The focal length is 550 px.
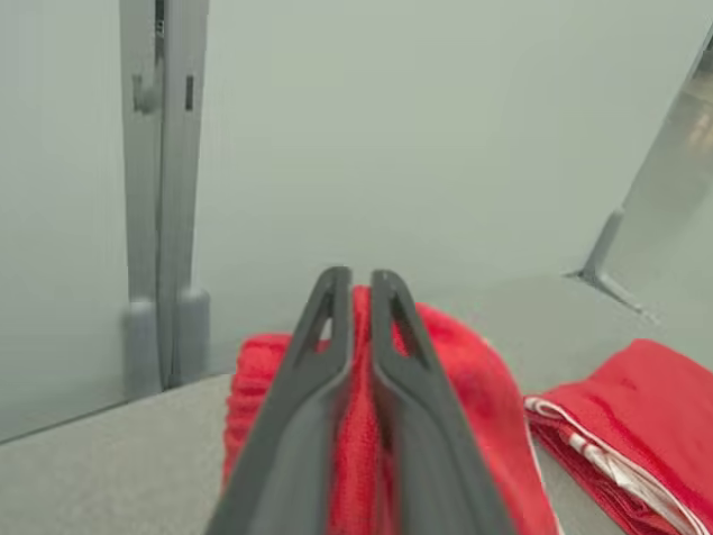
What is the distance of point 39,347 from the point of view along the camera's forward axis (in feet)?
1.88

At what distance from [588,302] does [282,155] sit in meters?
0.37

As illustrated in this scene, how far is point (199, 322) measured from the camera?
0.66 meters

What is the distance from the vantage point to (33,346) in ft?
1.86

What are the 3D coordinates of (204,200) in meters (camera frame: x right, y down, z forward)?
(-0.169, -0.075, 0.607)

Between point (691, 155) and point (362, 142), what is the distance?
96.61 inches

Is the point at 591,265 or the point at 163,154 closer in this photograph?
the point at 163,154

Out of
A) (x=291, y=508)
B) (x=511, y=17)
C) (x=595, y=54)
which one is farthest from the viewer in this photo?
(x=595, y=54)

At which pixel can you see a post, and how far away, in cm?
(164, 129), 53.8 cm

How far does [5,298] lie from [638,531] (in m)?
0.56

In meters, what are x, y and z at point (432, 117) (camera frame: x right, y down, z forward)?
(0.102, -0.201, 0.729)

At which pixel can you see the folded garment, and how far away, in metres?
(680, 456), 0.363 metres

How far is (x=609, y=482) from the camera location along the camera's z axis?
1.135 ft

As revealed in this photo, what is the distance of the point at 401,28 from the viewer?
0.63 meters

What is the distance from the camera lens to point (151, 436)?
0.33 m

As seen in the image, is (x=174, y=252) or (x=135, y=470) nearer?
(x=135, y=470)

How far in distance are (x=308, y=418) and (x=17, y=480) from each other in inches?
11.70

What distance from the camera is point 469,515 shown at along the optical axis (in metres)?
0.06

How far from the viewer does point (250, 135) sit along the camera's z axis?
59.8 centimetres

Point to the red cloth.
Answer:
(360, 500)
